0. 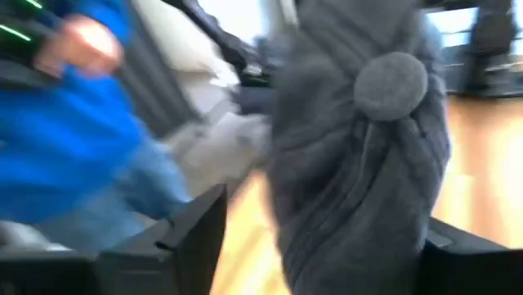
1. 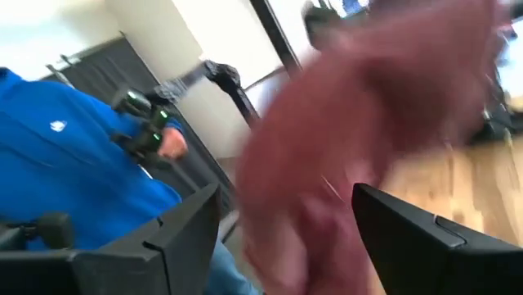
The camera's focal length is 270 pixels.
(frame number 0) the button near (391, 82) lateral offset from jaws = right: 1.8 centimetres
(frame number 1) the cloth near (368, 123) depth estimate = 13.2 centimetres
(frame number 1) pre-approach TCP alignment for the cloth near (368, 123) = right: 4.0 centimetres and up: 2.1 centimetres
